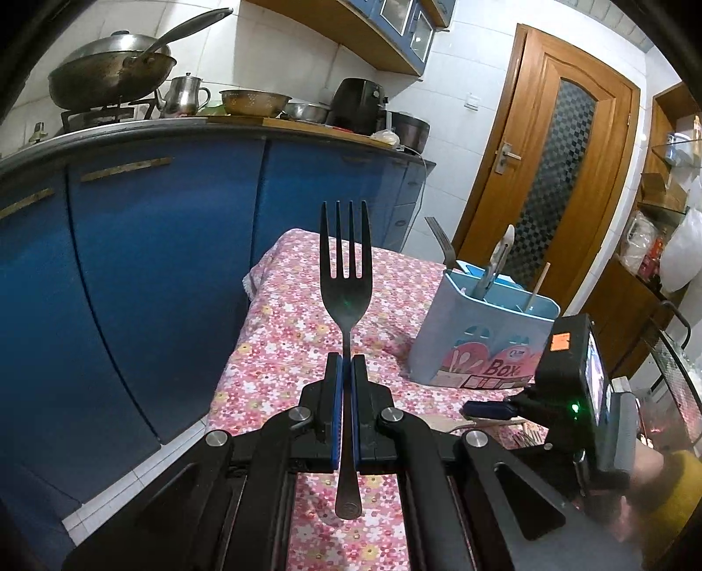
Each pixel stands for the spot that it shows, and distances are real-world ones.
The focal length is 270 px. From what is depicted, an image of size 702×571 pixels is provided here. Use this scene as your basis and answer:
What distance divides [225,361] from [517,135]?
1641 mm

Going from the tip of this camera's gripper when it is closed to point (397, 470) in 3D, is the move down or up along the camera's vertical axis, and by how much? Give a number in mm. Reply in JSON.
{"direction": "down", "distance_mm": 18}

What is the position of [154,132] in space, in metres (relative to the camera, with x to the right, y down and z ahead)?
(-0.275, -0.226, 0.253)

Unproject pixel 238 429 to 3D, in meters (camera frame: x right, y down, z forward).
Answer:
(-0.089, 0.109, 0.183)

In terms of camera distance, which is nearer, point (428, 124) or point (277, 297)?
point (277, 297)

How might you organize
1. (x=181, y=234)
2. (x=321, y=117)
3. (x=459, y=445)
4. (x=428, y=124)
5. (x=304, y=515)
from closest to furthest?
(x=459, y=445), (x=304, y=515), (x=181, y=234), (x=321, y=117), (x=428, y=124)

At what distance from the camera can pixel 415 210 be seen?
5.248 ft

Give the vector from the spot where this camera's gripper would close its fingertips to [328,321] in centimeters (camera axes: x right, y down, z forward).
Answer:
(-2.5, -0.1, 18.8)

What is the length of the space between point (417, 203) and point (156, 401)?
1.620m

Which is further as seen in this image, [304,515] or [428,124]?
[428,124]

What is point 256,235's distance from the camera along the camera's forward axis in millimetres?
583

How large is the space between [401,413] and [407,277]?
16.38 inches

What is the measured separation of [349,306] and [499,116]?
159.2 cm

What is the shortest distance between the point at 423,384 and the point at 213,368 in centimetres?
60.7

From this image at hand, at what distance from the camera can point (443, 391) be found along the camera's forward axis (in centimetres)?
27.2

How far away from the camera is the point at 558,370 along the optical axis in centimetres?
10.4

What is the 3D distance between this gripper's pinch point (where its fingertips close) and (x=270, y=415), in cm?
11.9

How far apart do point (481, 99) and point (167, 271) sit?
1688mm

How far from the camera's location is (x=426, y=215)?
1580 mm

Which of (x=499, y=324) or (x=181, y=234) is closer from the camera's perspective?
(x=499, y=324)

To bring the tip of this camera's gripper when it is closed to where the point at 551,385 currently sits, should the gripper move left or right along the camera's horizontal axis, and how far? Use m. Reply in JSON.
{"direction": "right", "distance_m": 0.106}

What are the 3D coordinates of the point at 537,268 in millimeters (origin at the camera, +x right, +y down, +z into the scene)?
(1099, -144, 1304)

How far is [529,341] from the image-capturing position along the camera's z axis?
9.90 inches

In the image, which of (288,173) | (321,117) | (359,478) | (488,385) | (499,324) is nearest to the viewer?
(359,478)

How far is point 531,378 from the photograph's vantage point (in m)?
0.316

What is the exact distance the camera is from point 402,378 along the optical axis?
0.915ft

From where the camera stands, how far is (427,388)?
273 millimetres
